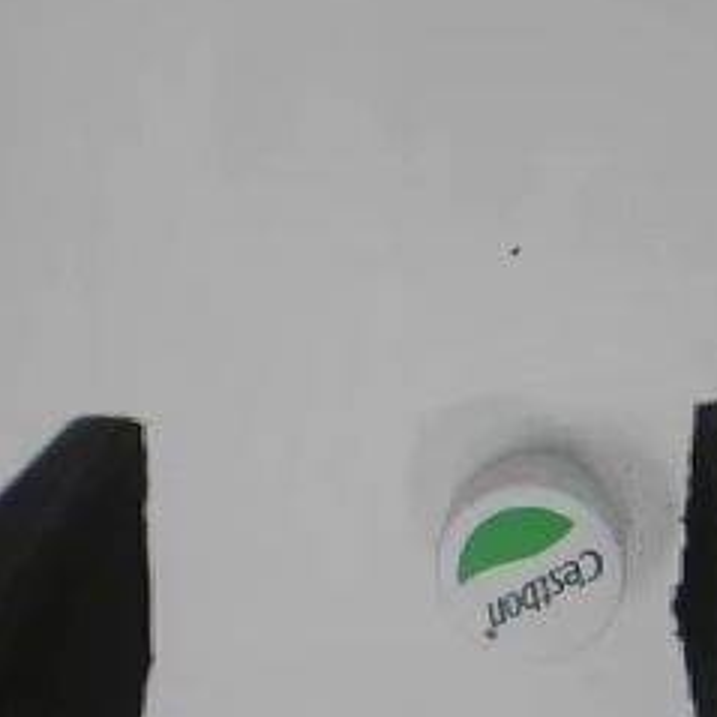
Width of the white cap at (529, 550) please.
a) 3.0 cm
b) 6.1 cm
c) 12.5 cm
a) 3.0 cm

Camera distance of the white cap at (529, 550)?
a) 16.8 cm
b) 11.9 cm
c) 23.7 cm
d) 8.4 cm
c) 23.7 cm

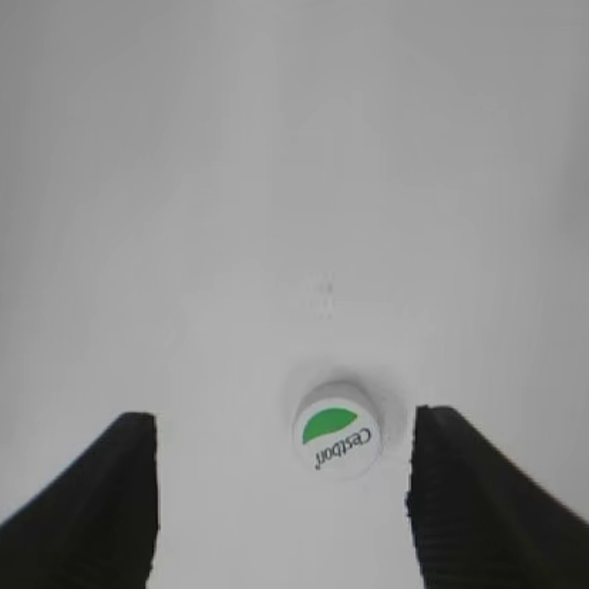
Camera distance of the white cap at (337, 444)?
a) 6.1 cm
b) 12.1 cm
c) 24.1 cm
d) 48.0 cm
c) 24.1 cm

